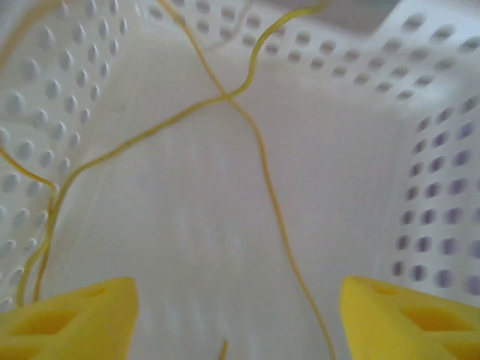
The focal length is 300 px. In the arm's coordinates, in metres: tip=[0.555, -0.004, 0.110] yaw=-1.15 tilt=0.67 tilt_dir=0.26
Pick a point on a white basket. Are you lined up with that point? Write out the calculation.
White basket: at (442, 187)
Going straight down, the gripper lands at: (219, 269)
Gap right in the image ~ 0.112 m
Gap up in the image ~ 0.043 m
Image right, in the arm's axes = (cos(yaw), sin(yaw)) = (cos(-1.15), sin(-1.15)) = (0.408, -0.913)
Image up, in the arm's axes = (-sin(yaw), cos(yaw)) = (0.913, 0.408)
Move = gap right * image right + gap up * image up = 0.112 * (0.408, -0.913) + 0.043 * (0.913, 0.408) = (0.085, -0.085) m
Goal = tip + move = (0.555, -0.004) + (0.085, -0.085) = (0.640, -0.089) m
Distance to move = sqrt(0.085**2 + (-0.085)**2) = 0.120 m
Lined up (within 0.02 m)? 0.120 >= 0.02, so no
